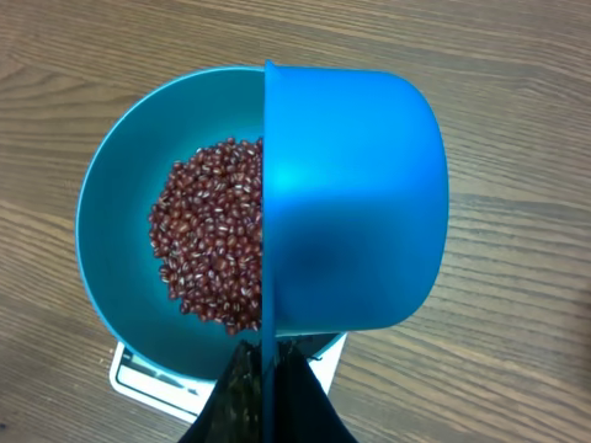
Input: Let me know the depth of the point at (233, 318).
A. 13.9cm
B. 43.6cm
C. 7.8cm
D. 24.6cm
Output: D.
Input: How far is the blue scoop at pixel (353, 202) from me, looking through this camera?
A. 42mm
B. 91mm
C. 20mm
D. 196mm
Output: B.
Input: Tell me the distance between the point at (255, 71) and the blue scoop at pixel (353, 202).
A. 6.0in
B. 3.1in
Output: A.
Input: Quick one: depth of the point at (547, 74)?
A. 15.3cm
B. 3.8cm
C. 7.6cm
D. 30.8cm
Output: D.
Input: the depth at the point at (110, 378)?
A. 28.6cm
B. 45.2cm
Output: A.
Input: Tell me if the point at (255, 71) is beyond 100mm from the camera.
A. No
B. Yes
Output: B.
